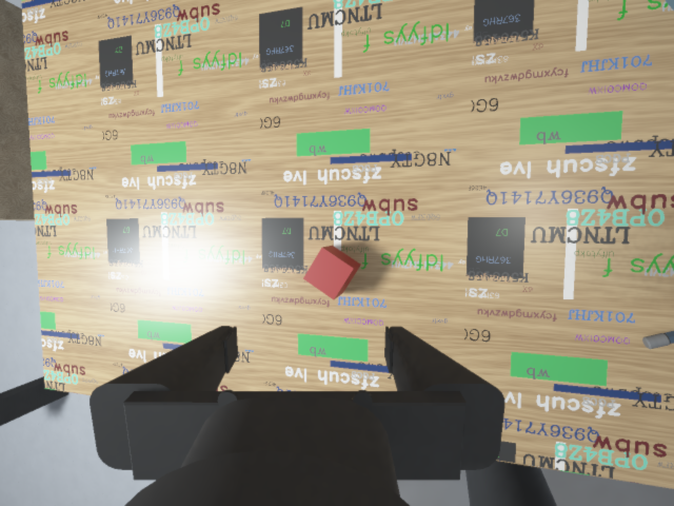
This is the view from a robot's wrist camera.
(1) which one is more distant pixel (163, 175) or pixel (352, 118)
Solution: pixel (163, 175)
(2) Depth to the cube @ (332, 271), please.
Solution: about 30.4 cm
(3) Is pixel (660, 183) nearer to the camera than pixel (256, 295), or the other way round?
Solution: pixel (660, 183)
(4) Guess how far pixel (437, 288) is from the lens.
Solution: about 31.4 cm
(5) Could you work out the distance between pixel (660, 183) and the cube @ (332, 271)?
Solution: about 25.6 cm
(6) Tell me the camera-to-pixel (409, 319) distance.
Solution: about 32.3 cm
